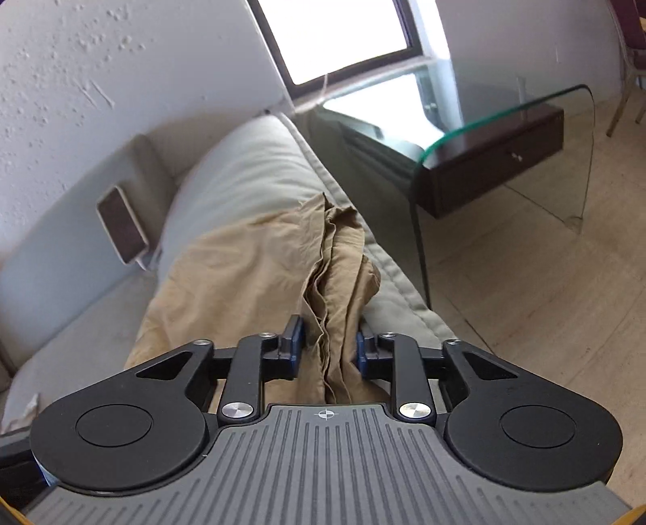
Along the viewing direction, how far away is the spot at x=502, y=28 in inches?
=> 25.5
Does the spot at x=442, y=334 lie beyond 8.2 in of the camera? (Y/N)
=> N.
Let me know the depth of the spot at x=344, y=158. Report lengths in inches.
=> 28.0
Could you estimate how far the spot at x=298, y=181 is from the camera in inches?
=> 12.7
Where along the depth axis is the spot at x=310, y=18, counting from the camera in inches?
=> 25.0
